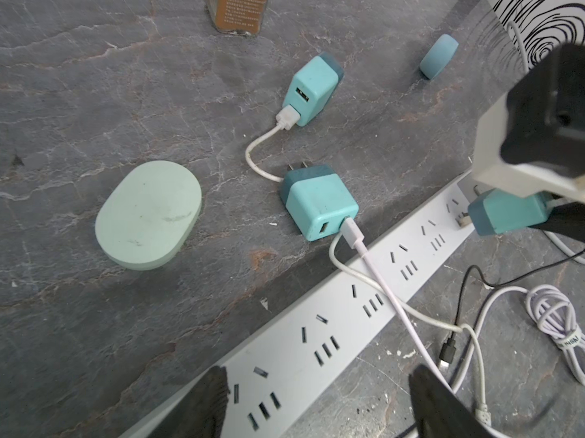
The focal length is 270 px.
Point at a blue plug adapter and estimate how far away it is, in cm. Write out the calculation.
Position in the image: (315, 80)
Edges: (293, 107), (337, 62)
Size in pixels = sqrt((337 - 293)**2 + (107 - 62)**2) = 63 px
Actual size ~ 5.0 cm
Depth = focal length * actual size / size in pixels = 270 * 5.0 / 63 = 21.4 cm
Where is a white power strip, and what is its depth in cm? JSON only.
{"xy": [299, 352], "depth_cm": 14.6}
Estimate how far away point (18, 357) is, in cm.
12.4
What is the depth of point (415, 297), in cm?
23.1
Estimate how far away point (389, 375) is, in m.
0.197
